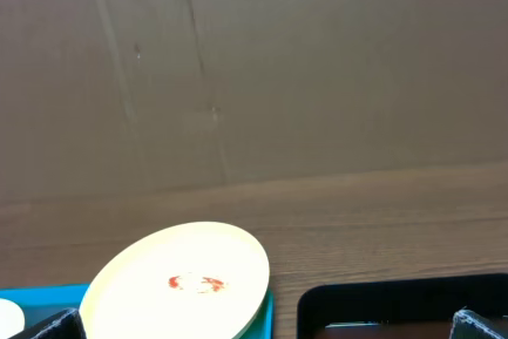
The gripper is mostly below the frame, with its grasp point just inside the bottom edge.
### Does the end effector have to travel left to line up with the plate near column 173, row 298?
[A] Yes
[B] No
A

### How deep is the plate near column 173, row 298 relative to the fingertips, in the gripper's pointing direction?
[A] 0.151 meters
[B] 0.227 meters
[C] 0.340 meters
B

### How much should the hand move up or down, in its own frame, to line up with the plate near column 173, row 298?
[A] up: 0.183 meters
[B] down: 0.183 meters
B

